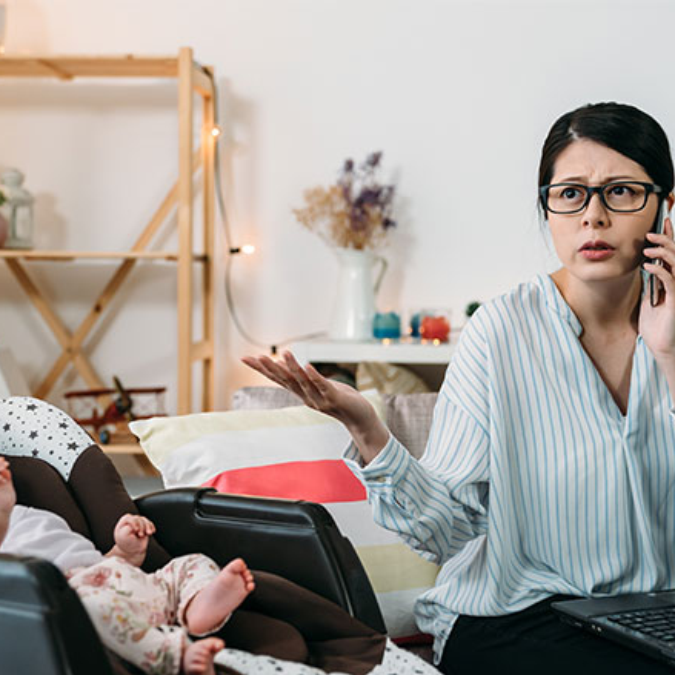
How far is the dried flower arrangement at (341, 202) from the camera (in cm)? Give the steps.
Opposite edges: (292, 211), (394, 211)
Physical size ~ 29.8 cm
Size in pixels = 394 - 292 = 102 px
Focal length ~ 1070 px
Depth = focal length * physical size / size in pixels = 1070 * 29.8 / 102 = 312.6 cm
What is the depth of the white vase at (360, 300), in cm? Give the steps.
Opposite edges: (361, 250), (355, 341)
Physical size ~ 26.1 cm
Size in pixels = sqrt((361 - 355)**2 + (341 - 250)**2) = 91 px
Depth = focal length * physical size / size in pixels = 1070 * 26.1 / 91 = 306.9 cm
